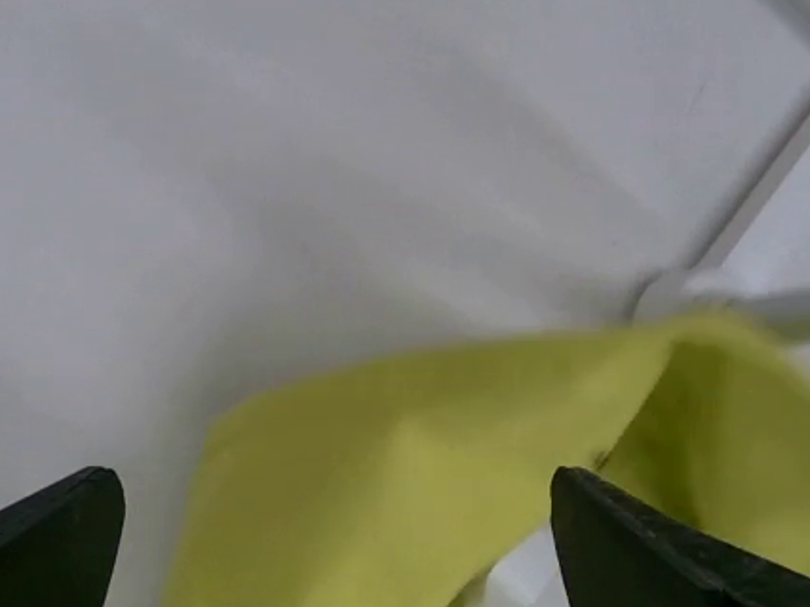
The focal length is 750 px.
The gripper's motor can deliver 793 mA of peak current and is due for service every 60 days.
Operator: how much distance between gripper fingers and the yellow cloth at 377,560
Write numbers in words.
Robot: ten centimetres
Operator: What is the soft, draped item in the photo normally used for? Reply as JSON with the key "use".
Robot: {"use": "wiping and cleaning"}
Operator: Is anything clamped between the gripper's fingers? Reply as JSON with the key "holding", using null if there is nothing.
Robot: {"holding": null}
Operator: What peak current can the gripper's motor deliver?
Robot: The gripper's motor can deliver a peak current of 793 mA.
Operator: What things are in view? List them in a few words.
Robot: Yellow cloth, black gripper fingers, pale surface, whitish rod-like parts
